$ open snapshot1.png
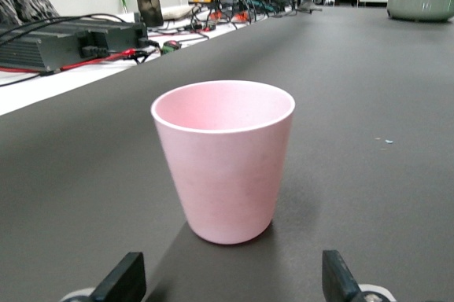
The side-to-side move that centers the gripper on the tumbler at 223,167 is 0.4 centimetres left.
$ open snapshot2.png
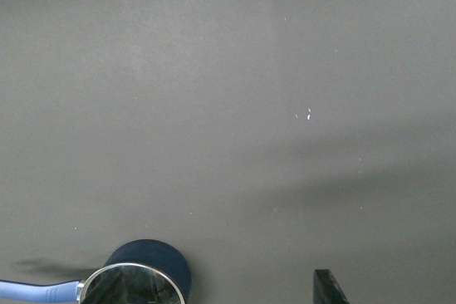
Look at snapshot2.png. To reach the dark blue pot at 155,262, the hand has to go left.
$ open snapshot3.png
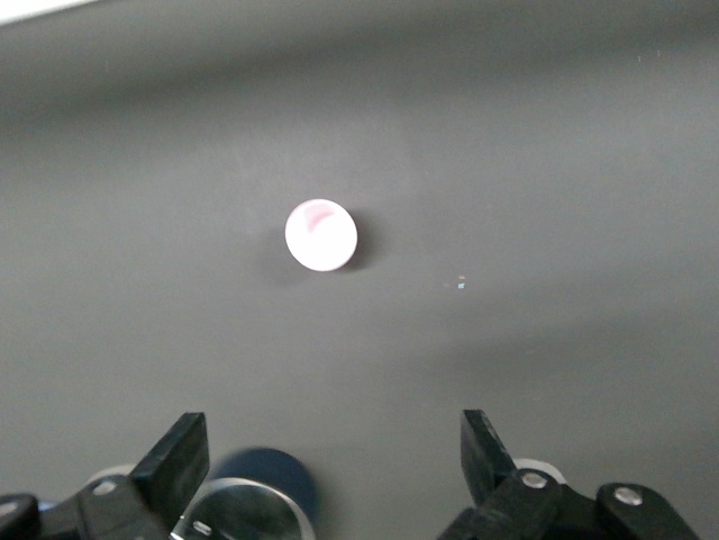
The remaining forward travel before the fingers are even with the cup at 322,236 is 39.2 centimetres.
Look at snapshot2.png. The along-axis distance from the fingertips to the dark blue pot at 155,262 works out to 35.0 centimetres.
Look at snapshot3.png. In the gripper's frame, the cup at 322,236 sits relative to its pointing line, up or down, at 7.7 centimetres up.
